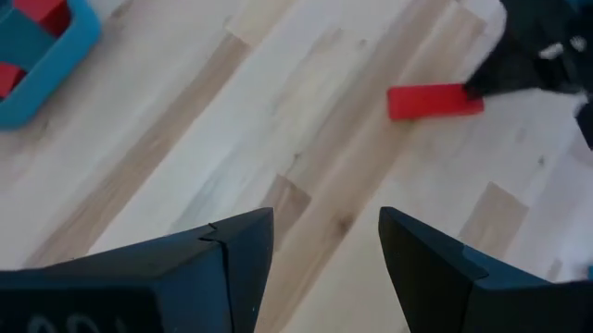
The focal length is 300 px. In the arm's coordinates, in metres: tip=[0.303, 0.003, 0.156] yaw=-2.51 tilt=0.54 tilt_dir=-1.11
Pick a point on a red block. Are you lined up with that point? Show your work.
Red block: at (417, 102)
Going straight down, the gripper lands at: (293, 224)
Gap right in the image ≈ 0.117 m
Gap up in the image ≈ 0.114 m
Image right, in the arm's axes = (cos(yaw), sin(yaw)) = (cos(-2.51), sin(-2.51)) = (-0.807, -0.590)
Image up, in the arm's axes = (-sin(yaw), cos(yaw)) = (0.590, -0.807)
Move = gap right × image right + gap up × image up = 0.117 × (-0.807, -0.590) + 0.114 × (0.590, -0.807) = (-0.027, -0.161) m
Target = tip + move = (0.303, 0.003) + (-0.027, -0.161) = (0.276, -0.158) m
Length of the move = √((-0.027)² + (-0.161)²) = 0.163 m
Lined up (within 0.02 m)? 0.163 ≥ 0.02, so no
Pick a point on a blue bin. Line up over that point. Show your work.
Blue bin: at (48, 55)
Going straight down, the gripper lands at: (293, 224)
Gap right in the image ≈ -0.202 m
Gap up in the image ≈ 0.134 m
Image right, in the arm's axes = (cos(yaw), sin(yaw)) = (cos(-2.51), sin(-2.51)) = (-0.807, -0.590)
Image up, in the arm's axes = (-sin(yaw), cos(yaw)) = (0.590, -0.807)
Move = gap right × image right + gap up × image up = -0.202 × (-0.807, -0.590) + 0.134 × (0.590, -0.807) = (0.242, 0.011) m
Target = tip + move = (0.303, 0.003) + (0.242, 0.011) = (0.545, 0.014) m
Length of the move = √(0.242² + 0.011²) = 0.242 m
Already lined up (within 0.02 m)? 0.242 ≥ 0.02, so no
